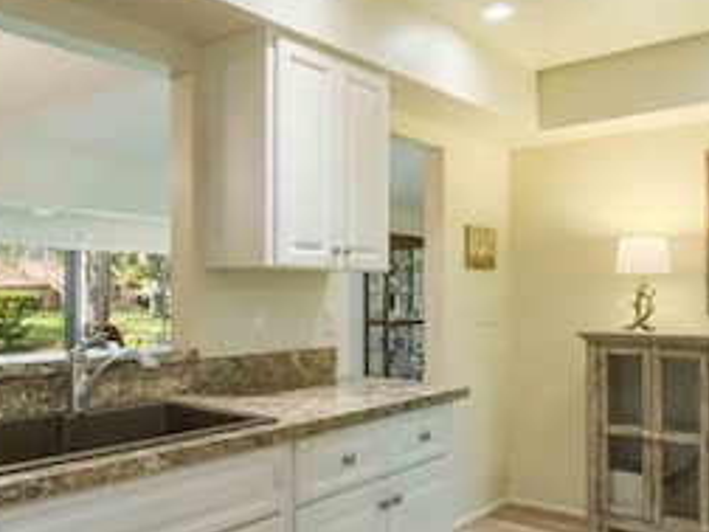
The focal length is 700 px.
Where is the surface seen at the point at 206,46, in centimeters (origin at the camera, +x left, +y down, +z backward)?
(53, -77, -249)

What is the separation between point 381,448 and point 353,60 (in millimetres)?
1441

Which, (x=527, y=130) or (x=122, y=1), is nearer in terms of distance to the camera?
(x=122, y=1)

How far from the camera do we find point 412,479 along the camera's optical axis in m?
2.33

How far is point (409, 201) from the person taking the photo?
7.67m

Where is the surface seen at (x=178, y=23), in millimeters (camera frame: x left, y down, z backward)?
(579, -783, -2288)

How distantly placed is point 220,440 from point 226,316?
923 millimetres

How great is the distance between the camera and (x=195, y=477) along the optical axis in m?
1.61

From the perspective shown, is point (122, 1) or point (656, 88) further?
point (656, 88)

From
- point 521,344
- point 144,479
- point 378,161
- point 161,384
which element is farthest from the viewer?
point 521,344

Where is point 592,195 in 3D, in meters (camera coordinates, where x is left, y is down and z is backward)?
(-1.33, -0.39, -4.08)

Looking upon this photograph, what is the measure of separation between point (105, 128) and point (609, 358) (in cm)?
383

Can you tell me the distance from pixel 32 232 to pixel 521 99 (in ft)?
14.9

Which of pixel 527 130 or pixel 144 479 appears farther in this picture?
pixel 527 130

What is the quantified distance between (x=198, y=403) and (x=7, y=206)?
4.34 metres

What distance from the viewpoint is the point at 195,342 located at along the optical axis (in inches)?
94.9

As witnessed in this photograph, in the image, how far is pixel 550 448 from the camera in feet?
13.6

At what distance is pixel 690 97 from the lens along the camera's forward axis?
3370 mm

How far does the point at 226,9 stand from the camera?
2177mm

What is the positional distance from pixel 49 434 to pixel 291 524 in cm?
73

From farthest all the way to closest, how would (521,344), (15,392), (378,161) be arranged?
(521,344), (378,161), (15,392)

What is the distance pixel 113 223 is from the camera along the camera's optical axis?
6.78 m

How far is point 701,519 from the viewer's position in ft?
10.9
